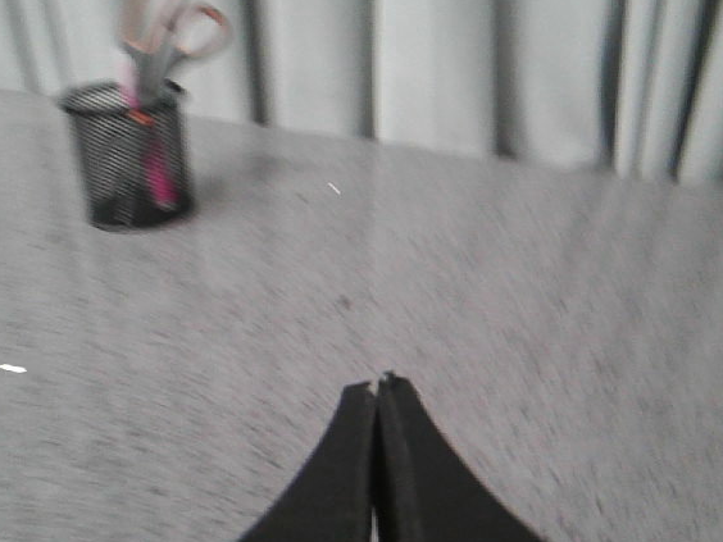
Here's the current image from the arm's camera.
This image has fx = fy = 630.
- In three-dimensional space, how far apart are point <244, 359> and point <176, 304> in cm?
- 7.6 cm
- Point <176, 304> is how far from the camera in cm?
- The camera is 39.5 cm from point <176, 304>.
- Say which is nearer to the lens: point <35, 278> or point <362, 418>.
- Point <362, 418>, it seems.
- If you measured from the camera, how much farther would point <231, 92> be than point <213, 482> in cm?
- Estimated 45.2 cm.
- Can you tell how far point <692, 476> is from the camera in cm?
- 26.8 cm, roughly.
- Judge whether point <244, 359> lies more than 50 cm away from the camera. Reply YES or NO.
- NO
